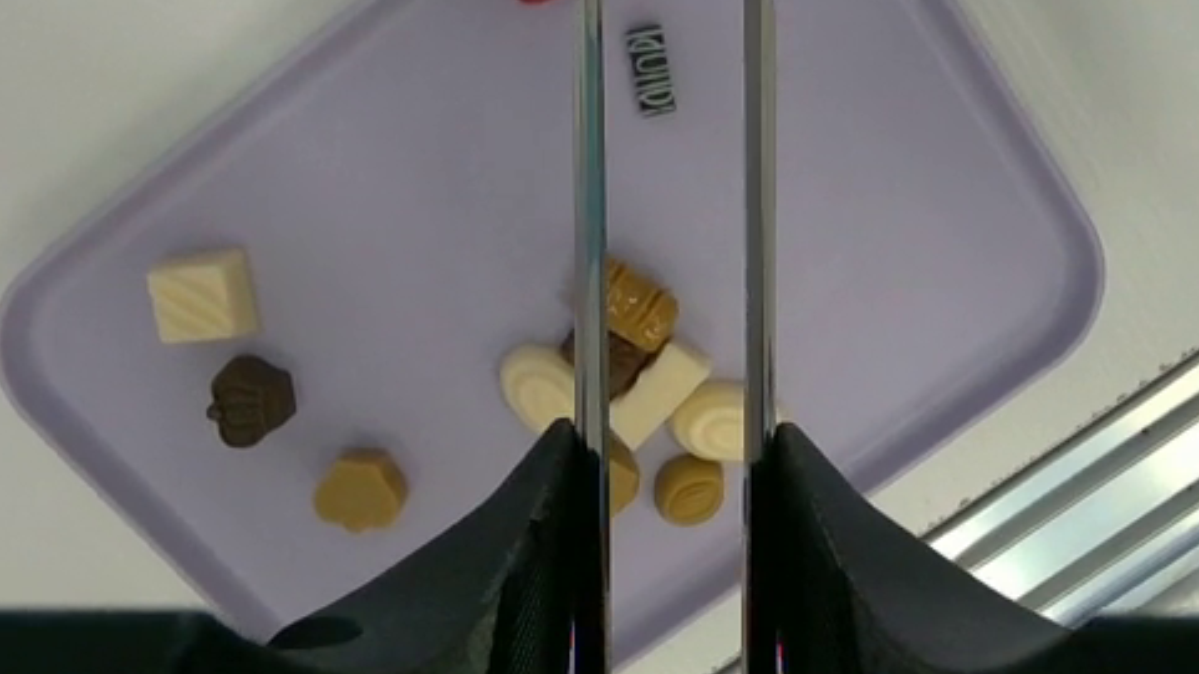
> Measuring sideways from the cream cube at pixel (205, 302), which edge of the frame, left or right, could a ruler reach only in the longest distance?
right
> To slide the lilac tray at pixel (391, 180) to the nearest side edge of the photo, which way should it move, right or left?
left
